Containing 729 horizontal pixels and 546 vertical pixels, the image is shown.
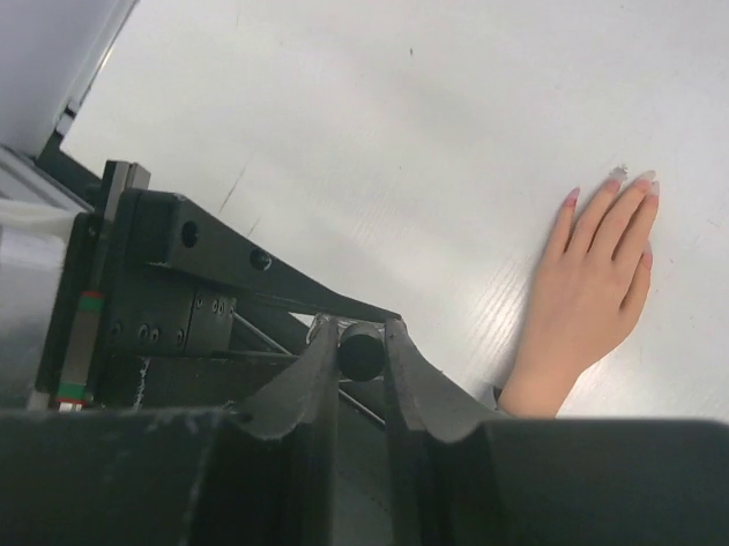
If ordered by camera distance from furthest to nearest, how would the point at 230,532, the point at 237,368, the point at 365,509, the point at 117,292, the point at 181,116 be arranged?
the point at 181,116
the point at 365,509
the point at 237,368
the point at 117,292
the point at 230,532

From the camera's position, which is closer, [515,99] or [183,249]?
[183,249]

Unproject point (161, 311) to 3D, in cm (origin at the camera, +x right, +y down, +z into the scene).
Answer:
(-6.5, 1.2, 14.3)

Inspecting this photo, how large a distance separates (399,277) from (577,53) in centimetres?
25.0

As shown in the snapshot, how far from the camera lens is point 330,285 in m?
0.432

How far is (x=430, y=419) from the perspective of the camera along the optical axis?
0.235 ft

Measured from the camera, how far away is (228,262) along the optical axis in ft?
0.484

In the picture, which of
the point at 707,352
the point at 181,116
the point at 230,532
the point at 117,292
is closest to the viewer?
the point at 230,532

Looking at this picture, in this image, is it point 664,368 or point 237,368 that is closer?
point 237,368

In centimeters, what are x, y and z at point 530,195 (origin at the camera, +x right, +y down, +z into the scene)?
(14.6, -6.8, 39.6)

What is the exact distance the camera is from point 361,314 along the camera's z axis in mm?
192

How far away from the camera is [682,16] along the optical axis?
37.5 cm

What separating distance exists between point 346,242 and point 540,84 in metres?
0.223

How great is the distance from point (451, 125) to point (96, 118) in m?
0.383

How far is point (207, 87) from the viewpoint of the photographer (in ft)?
1.522

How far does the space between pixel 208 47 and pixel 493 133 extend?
0.995 ft

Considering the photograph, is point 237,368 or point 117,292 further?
point 237,368

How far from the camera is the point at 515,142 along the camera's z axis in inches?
15.72

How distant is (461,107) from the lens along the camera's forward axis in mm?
410

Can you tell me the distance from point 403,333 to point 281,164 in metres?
0.350

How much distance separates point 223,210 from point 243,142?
7.1 centimetres

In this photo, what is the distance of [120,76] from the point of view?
487mm

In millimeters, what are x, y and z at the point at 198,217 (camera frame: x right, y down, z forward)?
(-49, -16, 134)
